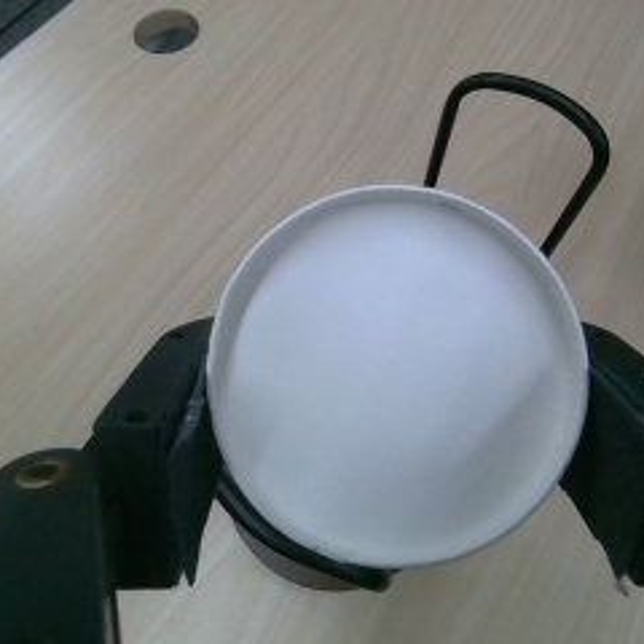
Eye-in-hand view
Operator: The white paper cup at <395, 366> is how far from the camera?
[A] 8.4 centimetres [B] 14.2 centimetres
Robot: [A]
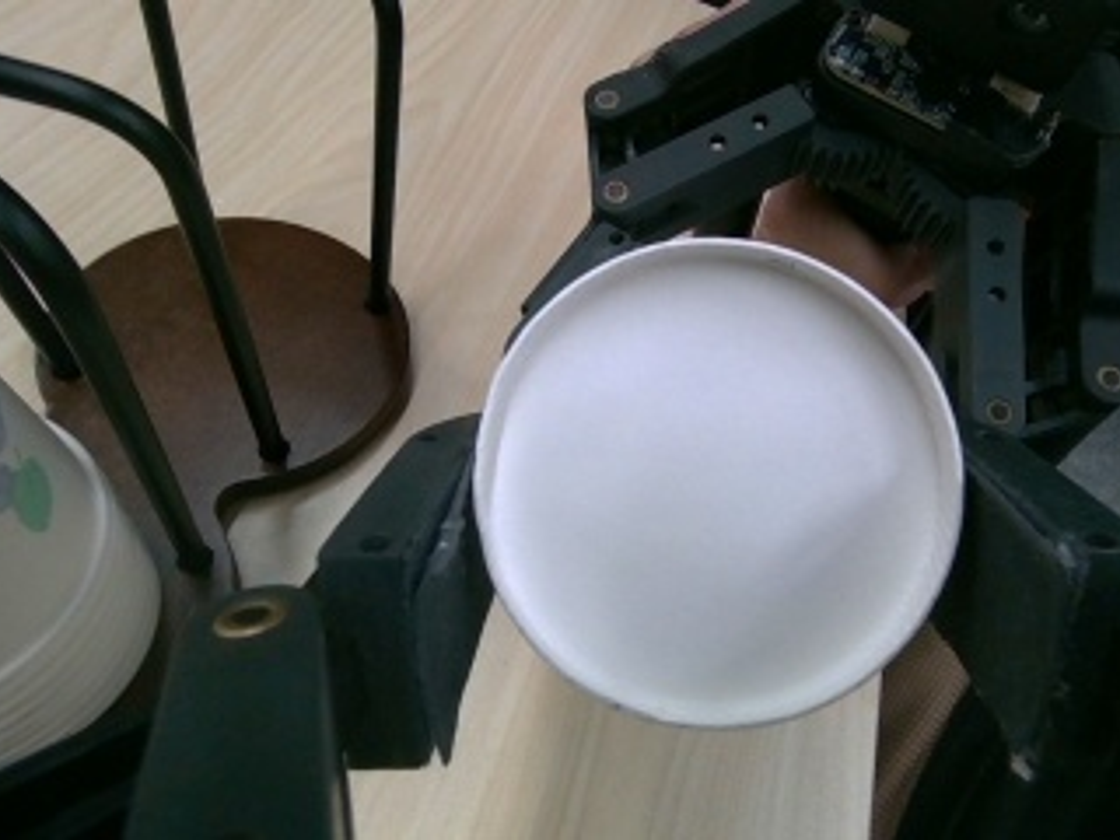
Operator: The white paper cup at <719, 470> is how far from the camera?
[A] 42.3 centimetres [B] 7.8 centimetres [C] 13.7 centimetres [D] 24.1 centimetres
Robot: [B]
